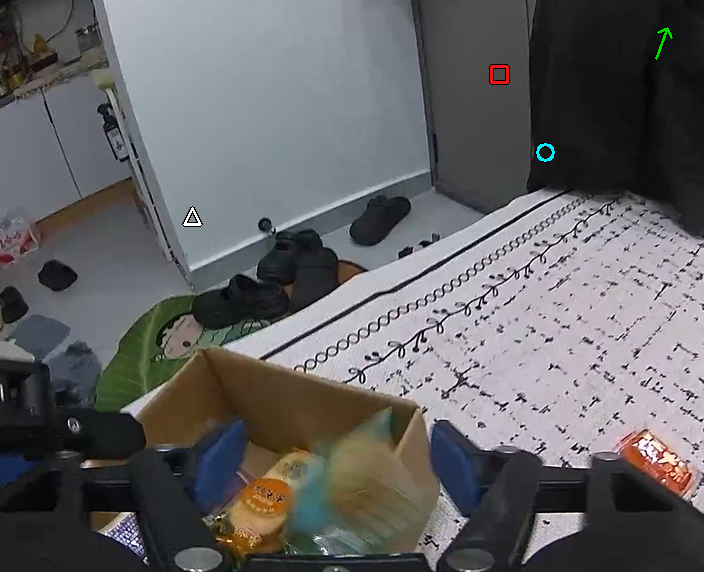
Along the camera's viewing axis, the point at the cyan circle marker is 0.54 m out.
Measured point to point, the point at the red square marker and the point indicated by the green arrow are 0.88 m apart.
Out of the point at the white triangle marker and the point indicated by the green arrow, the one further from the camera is the point at the white triangle marker.
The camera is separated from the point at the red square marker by 1.17 m.
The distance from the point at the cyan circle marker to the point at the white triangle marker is 1.00 m.
